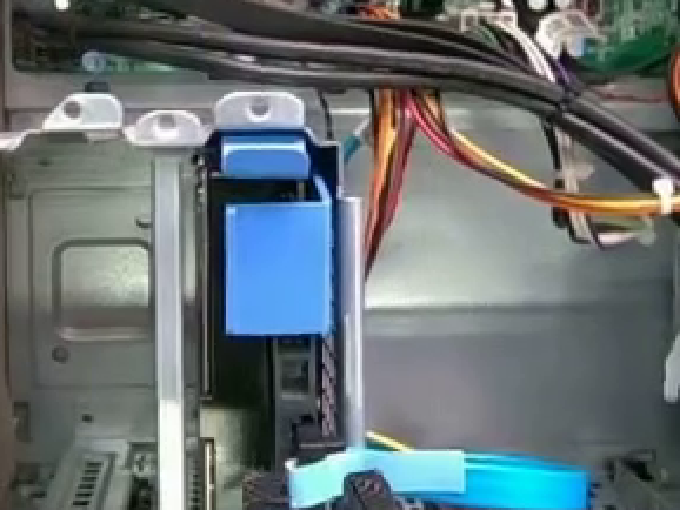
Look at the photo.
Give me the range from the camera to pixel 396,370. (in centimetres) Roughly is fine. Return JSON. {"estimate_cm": 36}
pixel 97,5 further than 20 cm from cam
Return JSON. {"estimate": true}
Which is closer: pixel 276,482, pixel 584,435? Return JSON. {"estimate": "pixel 276,482"}
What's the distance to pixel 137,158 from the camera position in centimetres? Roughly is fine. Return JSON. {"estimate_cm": 33}
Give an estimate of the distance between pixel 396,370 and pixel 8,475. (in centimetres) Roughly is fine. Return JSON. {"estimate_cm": 14}
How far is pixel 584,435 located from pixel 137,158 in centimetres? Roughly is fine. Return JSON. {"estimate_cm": 20}
